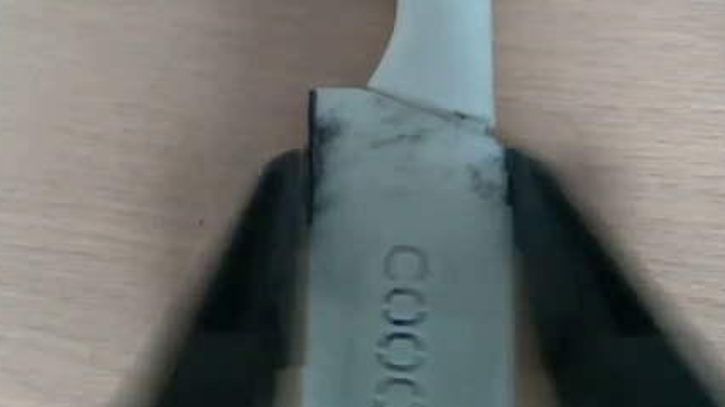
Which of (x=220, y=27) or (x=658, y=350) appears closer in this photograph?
(x=658, y=350)

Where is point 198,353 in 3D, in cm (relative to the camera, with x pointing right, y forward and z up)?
(-2.3, 7.7, -2.1)

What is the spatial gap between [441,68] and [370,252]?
46 mm

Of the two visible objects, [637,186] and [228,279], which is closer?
[228,279]

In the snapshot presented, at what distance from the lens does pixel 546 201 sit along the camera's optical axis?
0.370 feet

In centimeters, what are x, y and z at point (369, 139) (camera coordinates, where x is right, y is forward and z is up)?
(0.1, 12.5, 1.5)

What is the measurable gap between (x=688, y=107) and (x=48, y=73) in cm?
18.0

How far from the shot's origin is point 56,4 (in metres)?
0.161

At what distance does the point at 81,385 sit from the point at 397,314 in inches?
3.23

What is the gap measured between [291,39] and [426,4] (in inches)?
1.74

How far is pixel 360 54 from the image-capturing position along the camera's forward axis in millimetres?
154

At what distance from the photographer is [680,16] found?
154 mm

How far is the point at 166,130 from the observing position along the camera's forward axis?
15.2 centimetres

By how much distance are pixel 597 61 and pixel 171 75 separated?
0.394ft

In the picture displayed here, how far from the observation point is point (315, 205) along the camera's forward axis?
122mm

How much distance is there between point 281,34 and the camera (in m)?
0.157

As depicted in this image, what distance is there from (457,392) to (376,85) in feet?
0.230

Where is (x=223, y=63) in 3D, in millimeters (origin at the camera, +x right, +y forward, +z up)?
(-40, 156, 40)

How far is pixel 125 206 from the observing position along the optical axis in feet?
0.483

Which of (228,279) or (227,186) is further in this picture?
(227,186)

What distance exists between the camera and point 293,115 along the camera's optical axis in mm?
151
